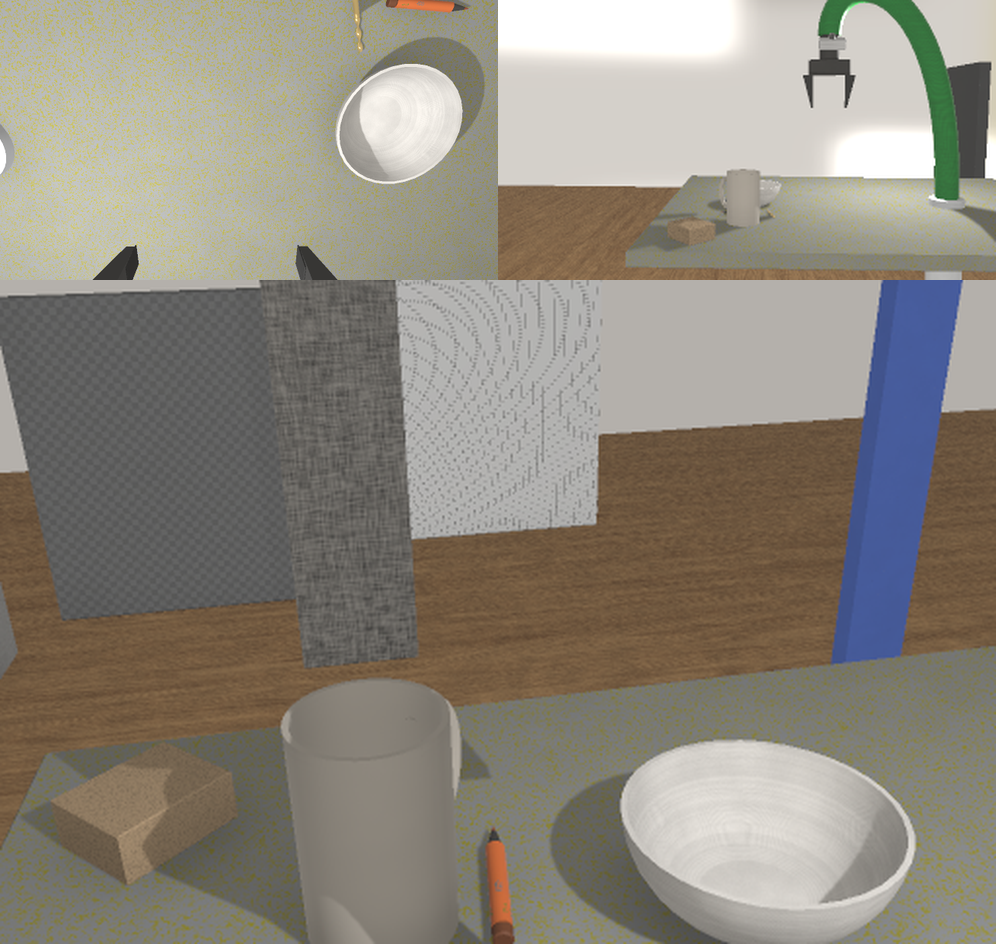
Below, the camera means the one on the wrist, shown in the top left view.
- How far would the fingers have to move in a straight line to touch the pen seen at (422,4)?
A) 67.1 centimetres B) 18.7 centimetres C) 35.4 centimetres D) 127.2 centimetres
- C
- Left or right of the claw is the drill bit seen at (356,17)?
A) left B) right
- B
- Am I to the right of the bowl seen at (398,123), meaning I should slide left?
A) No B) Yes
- A
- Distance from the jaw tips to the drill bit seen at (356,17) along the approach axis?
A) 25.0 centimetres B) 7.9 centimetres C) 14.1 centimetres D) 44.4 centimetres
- A
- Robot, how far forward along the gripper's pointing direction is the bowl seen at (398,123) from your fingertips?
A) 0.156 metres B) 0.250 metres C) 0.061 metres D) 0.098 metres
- B
